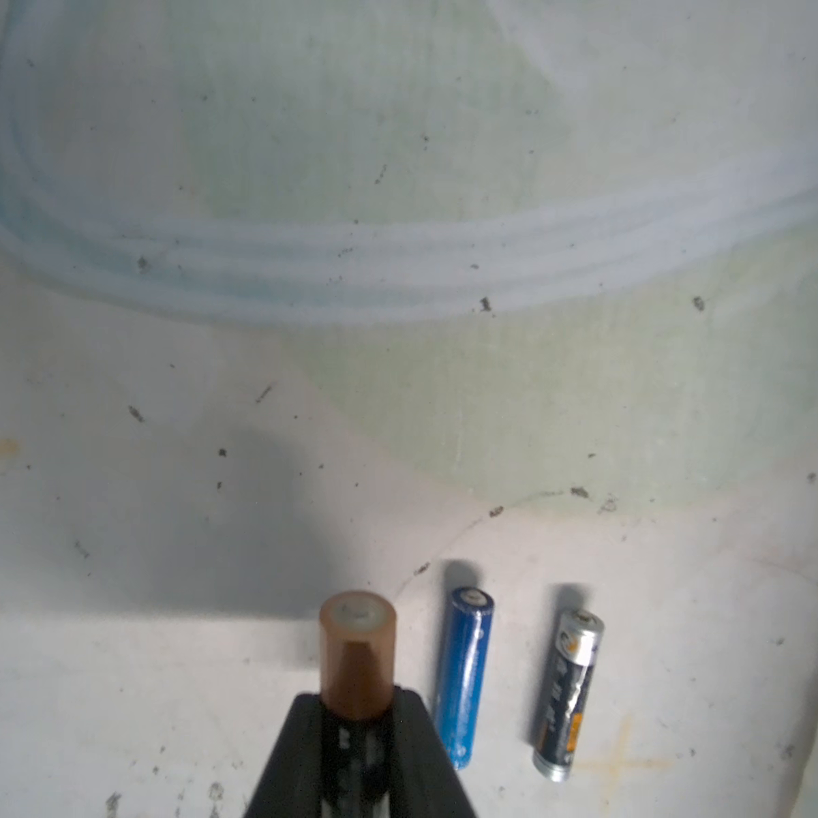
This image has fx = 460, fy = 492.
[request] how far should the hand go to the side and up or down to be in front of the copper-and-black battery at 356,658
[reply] 0 mm to the left, 18 mm up
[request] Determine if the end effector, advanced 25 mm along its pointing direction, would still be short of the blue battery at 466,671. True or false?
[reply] False
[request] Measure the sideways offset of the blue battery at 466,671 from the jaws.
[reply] 26 mm to the right
